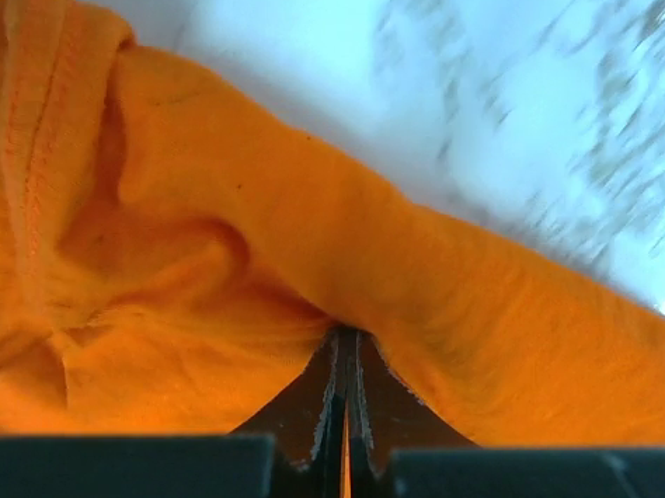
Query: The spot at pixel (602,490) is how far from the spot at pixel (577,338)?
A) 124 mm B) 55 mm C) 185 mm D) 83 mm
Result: A)
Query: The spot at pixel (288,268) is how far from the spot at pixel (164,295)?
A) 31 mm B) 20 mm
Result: A)
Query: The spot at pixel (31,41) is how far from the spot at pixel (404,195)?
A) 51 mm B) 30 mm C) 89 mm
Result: C)
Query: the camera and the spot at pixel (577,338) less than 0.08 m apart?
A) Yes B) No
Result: B)
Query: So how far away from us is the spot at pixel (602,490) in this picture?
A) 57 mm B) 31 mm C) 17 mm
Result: B)
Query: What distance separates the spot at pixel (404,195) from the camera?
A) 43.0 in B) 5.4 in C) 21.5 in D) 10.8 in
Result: B)
